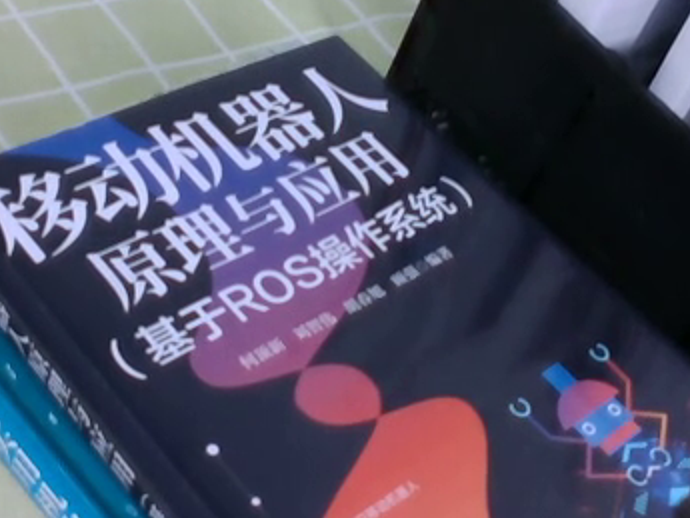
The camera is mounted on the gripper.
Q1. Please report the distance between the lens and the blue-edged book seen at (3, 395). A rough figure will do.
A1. approximately 32 centimetres

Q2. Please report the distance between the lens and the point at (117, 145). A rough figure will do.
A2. approximately 38 centimetres

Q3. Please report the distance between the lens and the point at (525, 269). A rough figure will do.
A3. approximately 39 centimetres

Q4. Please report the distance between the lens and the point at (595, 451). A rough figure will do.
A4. approximately 35 centimetres

